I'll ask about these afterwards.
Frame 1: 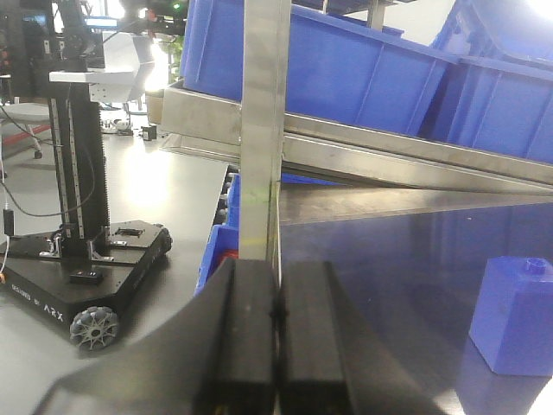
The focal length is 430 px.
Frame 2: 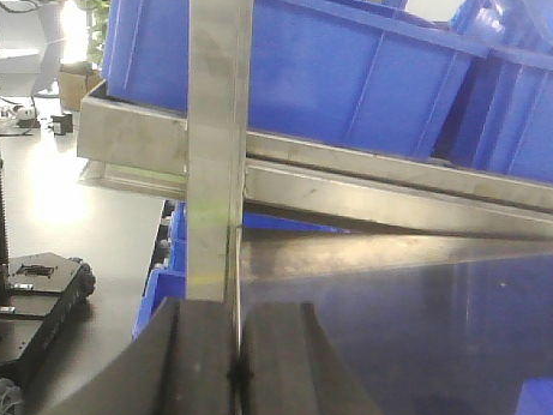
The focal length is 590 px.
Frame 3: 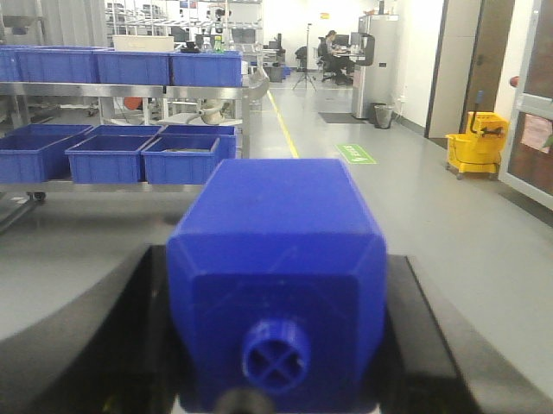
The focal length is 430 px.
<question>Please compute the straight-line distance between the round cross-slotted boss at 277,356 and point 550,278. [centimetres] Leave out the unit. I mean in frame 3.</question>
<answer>244.3</answer>
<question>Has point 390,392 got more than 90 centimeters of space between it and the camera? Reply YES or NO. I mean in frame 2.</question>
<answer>NO.</answer>
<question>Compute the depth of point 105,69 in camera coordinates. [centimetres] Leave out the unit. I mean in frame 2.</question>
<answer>67.8</answer>
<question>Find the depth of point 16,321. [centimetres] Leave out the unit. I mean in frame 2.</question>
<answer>154.3</answer>
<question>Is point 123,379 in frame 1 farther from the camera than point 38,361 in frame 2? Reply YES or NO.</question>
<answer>NO.</answer>
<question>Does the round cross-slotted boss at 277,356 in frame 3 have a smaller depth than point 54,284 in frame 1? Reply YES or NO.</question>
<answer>YES.</answer>
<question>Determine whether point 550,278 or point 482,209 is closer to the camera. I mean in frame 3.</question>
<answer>point 550,278</answer>
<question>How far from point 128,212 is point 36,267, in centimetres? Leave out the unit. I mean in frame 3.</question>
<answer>69.3</answer>
